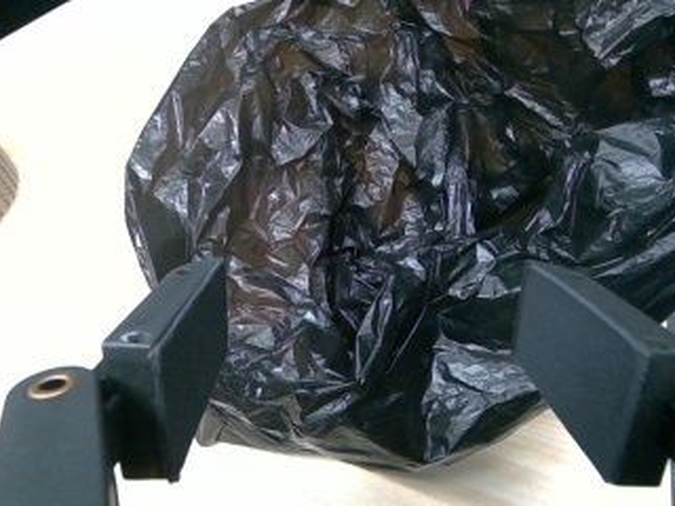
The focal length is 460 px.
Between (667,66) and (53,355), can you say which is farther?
(53,355)

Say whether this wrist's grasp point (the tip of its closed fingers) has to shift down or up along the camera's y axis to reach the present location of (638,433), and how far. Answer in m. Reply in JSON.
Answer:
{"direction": "down", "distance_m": 0.021}

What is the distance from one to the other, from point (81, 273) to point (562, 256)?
28.7 cm

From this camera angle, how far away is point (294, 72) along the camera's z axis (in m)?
0.238

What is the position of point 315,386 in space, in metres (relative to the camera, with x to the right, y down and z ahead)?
(-0.007, 0.042, 0.142)

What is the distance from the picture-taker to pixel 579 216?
0.617 ft

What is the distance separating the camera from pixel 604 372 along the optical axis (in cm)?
7.7

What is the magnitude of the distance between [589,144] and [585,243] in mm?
53

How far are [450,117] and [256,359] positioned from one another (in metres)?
0.178

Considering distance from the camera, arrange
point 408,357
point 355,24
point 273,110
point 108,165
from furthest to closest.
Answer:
point 108,165 → point 355,24 → point 273,110 → point 408,357

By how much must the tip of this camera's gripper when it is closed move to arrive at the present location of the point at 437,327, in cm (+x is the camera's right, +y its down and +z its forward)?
(3.0, 2.1, 5.4)

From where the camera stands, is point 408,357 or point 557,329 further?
point 408,357

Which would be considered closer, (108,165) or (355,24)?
(355,24)

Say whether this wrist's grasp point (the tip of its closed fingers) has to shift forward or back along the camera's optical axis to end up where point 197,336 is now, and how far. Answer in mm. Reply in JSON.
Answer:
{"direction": "back", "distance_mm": 30}

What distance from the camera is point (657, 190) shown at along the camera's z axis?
0.164 metres

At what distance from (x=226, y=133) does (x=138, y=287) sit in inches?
5.13

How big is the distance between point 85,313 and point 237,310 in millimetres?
153

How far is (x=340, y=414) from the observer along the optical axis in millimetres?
140

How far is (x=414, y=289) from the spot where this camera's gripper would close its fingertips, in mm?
51

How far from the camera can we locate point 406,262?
0.163 metres

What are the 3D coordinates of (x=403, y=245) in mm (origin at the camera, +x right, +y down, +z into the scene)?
(36, -4, 251)

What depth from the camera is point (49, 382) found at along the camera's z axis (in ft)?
0.209

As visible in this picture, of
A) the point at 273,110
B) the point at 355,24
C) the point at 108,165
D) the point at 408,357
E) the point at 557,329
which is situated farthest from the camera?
the point at 108,165

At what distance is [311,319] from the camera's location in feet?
0.565

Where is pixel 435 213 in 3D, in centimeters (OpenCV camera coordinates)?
(5.1, -2.0, 24.3)

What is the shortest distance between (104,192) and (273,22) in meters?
0.192

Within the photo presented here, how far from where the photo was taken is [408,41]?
0.282 m
